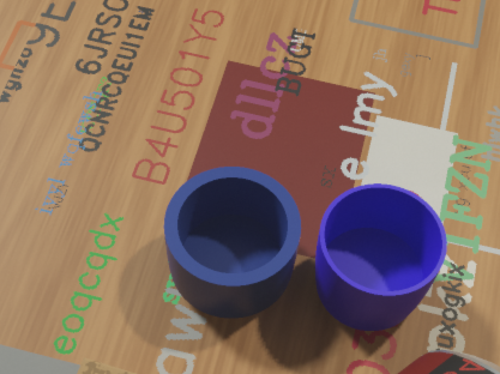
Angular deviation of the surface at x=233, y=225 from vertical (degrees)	90°
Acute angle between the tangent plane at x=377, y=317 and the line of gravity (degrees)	4°
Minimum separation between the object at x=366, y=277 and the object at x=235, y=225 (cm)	0.5 centimeters
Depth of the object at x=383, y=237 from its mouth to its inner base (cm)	2.3 centimeters
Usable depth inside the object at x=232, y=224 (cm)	2.2 centimeters
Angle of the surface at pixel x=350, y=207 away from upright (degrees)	1°
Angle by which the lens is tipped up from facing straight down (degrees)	32°
